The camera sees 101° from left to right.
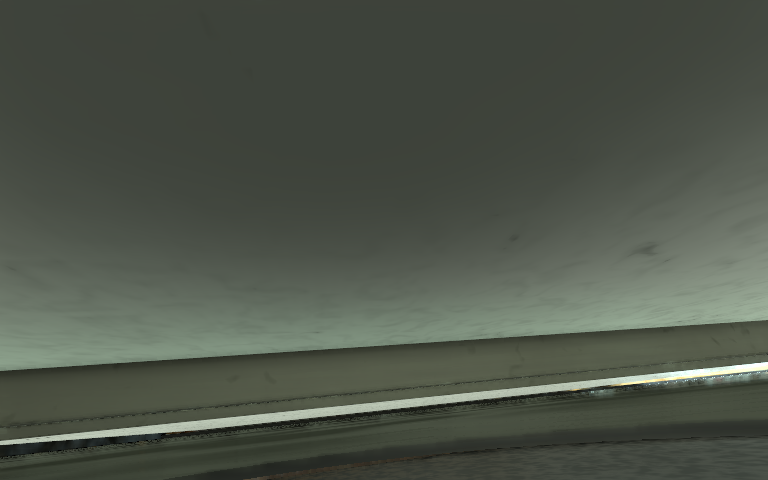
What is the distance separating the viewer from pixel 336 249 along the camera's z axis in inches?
6.87

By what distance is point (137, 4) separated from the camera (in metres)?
0.07

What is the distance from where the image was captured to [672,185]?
5.93 inches

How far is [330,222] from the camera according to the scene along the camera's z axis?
5.91 inches

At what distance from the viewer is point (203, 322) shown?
26.6 centimetres

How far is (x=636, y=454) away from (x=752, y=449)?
239mm

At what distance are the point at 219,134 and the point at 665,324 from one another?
26.38 inches

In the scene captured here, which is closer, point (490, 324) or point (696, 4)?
point (696, 4)

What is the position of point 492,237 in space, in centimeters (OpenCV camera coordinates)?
(6.2, -0.1, 18.0)

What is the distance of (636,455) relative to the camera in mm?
843

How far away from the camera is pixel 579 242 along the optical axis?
198 mm

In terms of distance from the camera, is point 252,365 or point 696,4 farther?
point 252,365

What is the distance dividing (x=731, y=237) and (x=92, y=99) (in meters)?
0.34

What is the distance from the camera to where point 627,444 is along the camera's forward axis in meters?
1.02

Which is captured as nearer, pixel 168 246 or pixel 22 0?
pixel 22 0

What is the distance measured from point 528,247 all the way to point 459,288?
0.07m

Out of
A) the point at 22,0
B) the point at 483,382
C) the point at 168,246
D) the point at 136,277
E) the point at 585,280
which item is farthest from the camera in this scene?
the point at 483,382

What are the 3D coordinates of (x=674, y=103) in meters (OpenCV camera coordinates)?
(0.097, -0.046, 0.106)

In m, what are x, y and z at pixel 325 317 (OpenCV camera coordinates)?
(-0.053, 0.070, 0.288)

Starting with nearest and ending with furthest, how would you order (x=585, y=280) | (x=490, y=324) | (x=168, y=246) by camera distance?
(x=168, y=246), (x=585, y=280), (x=490, y=324)

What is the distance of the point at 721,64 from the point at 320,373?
42.1 centimetres

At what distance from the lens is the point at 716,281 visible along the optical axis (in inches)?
12.20

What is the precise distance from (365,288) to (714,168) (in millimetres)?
197
